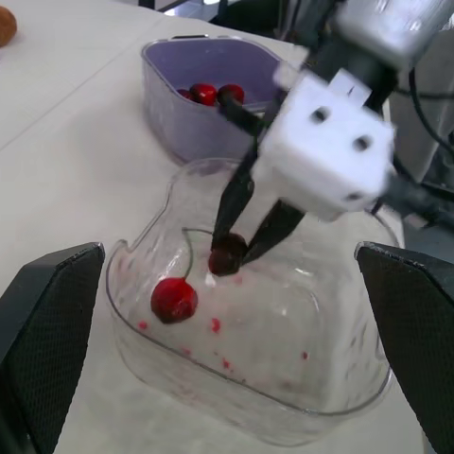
The width of the brighter cherry at (174,300) is 0.03 meters.
From the lens, the brighter cherry at (174,300) is about 0.25 meters away.
